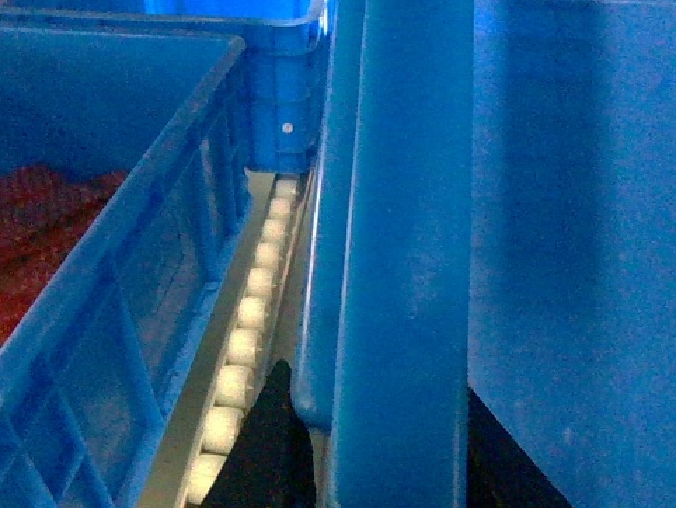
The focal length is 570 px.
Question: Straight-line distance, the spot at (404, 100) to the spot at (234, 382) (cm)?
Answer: 35.7

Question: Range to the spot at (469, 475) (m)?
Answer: 0.080

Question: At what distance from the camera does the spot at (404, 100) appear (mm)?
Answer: 77

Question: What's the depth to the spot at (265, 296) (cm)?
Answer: 47.3

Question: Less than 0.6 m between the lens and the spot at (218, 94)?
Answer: yes

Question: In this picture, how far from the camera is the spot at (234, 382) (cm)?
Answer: 40.5

